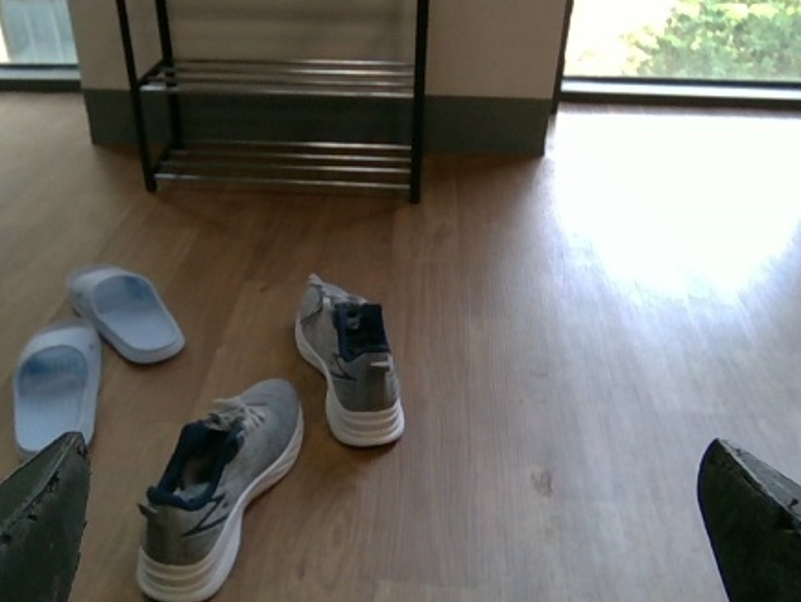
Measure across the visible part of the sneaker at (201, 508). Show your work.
Physical span ≈ 26.0 cm
Opposite edges: (150, 597), (276, 380)
Span in pixels = √((276 - 150)² + (597 - 380)²) = 251 px
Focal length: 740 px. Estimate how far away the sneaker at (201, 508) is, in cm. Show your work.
Distance = focal length × physical span / span in pixels = 740 × 26.0 / 251 = 76.7 cm
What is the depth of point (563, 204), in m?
1.36
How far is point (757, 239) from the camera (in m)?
1.24
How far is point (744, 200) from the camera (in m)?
1.36
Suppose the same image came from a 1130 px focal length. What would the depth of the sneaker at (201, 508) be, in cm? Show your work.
Distance = focal length × physical span / span in pixels = 1130 × 26.0 / 251 = 117.1 cm
